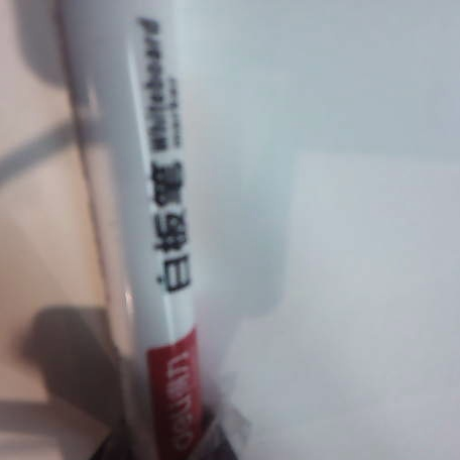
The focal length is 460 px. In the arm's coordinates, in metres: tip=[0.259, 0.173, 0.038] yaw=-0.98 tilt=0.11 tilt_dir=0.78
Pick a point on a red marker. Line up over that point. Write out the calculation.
Red marker: pixel (153, 253)
Going straight down, the gripper lands at: (171, 419)
Error right in the image ≈ -0.001 m
Error up in the image ≈ 0.042 m
Image right, in the arm's axes = (cos(yaw), sin(yaw)) = (cos(-0.98), sin(-0.98)) = (0.557, -0.830)
Image up, in the arm's axes = (-sin(yaw), cos(yaw)) = (0.830, 0.557)
Move = error right × image right + error up × image up = -0.001 × (0.557, -0.830) + 0.042 × (0.830, 0.557) = (0.034, 0.024) m
Goal = tip + move = (0.259, 0.173) + (0.034, 0.024) = (0.293, 0.197) m
Distance to move = √(0.034² + 0.024²) = 0.042 m
Already lined up (within 0.02 m)? 0.042 ≥ 0.02, so no
